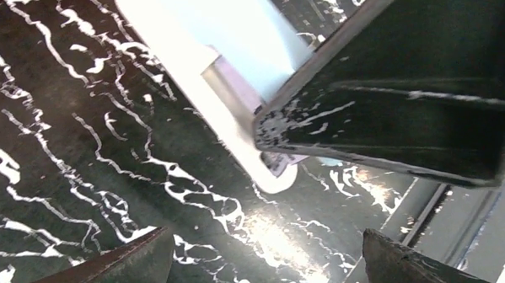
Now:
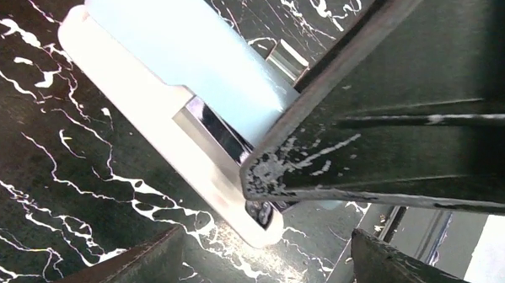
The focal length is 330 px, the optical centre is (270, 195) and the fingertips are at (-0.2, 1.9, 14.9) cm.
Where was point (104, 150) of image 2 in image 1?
[143, 134]
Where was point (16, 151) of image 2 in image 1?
[67, 129]
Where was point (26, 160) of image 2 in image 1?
[75, 138]
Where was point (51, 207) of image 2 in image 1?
[94, 183]
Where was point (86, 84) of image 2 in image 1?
[132, 71]
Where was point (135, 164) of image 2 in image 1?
[170, 149]
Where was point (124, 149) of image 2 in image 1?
[162, 134]
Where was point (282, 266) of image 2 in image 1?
[304, 258]
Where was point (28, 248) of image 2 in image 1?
[71, 218]
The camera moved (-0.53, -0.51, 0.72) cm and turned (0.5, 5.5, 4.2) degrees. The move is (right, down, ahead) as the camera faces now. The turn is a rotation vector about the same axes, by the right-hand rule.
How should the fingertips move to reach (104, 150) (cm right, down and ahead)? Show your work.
Match in image 1: (143, 134)
Lens distortion: small
Without the rotation = (143, 134) rotated by (-0.5, -5.5, -4.2) degrees = (101, 145)
Disparity in y = 145 - 150 = -5 px, too small to triangulate
Depth ~ 26.8 cm
Right of the camera = (x - centre x) * depth / focal length = (104 - 270) * 26.8 / 330 = -13.5 cm
Down from the camera = (y - centre y) * depth / focal length = (150 - 195) * 26.8 / 330 = -3.7 cm
Offset = (right, down, depth) - fingertips = (-13.5, -3.7, 26.8) - (-0.2, 1.9, 14.9) = (-13.3, -5.6, 11.9) cm
Between the fingers? no
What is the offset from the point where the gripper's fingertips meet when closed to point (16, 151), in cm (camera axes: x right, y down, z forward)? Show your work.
Match in image 1: (67, 129)
Lens distortion: small
Without the rotation = (67, 129) rotated by (-0.5, -5.5, -4.2) degrees = (16, 145)
Disparity in y = 145 - 151 = -6 px, too small to triangulate
Depth ~ 24.4 cm
Right of the camera ~ -19.0 cm
Down from the camera ~ -3.3 cm
Offset = (right, down, depth) - fingertips = (-19.0, -3.3, 24.4) - (-0.2, 1.9, 14.9) = (-18.8, -5.2, 9.5) cm
Between the fingers? no
